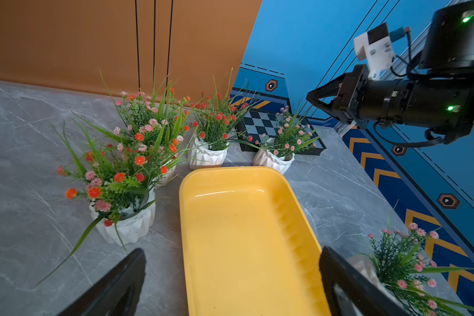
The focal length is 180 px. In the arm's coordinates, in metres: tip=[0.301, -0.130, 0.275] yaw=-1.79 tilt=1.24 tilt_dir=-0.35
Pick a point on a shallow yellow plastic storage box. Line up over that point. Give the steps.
Shallow yellow plastic storage box: at (252, 250)
Where the gripper would land: (174, 308)
Gap right in the image ≈ 0.134 m
Gap up in the image ≈ 0.089 m
Image right, in the arm's axes = (cos(yaw), sin(yaw)) = (cos(-1.79), sin(-1.79)) = (-0.217, -0.976)
Image up, in the arm's axes = (-sin(yaw), cos(yaw)) = (0.976, -0.217)
Move = gap right × image right + gap up × image up = 0.134 × (-0.217, -0.976) + 0.089 × (0.976, -0.217) = (0.058, -0.150) m
New position = tip + move = (0.301, -0.130) + (0.058, -0.150) = (0.359, -0.280) m
Distance to move = √(0.058² + (-0.150)²) = 0.161 m
Lined up already (within 0.02 m)? 0.161 ≥ 0.02, so no
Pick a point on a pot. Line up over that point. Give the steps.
Pot: at (133, 227)
Where the gripper would land: (174, 308)
Gap right in the image ≈ -0.085 m
Gap up in the image ≈ 0.082 m
Image right, in the arm's axes = (cos(yaw), sin(yaw)) = (cos(-1.79), sin(-1.79)) = (-0.217, -0.976)
Image up, in the arm's axes = (-sin(yaw), cos(yaw)) = (0.976, -0.217)
Move = gap right × image right + gap up × image up = -0.085 × (-0.217, -0.976) + 0.082 × (0.976, -0.217) = (0.098, 0.065) m
New position = tip + move = (0.301, -0.130) + (0.098, 0.065) = (0.399, -0.065) m
Distance to move = √(0.098² + 0.065²) = 0.118 m
Lined up already (within 0.02 m)? 0.118 ≥ 0.02, so no
